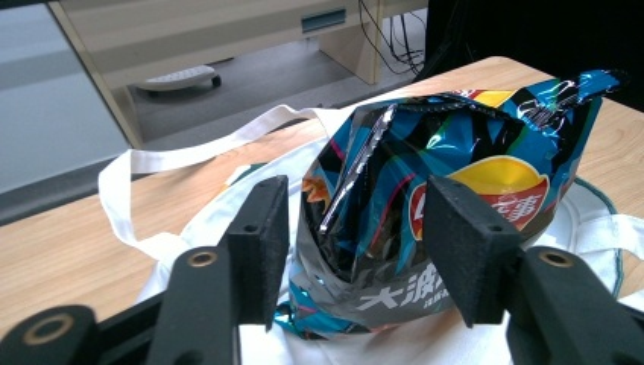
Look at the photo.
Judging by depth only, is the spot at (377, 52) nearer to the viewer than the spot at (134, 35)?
no
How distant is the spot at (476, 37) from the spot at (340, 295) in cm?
155.7
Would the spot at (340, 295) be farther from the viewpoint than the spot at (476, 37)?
no
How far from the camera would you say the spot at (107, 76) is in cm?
114.8
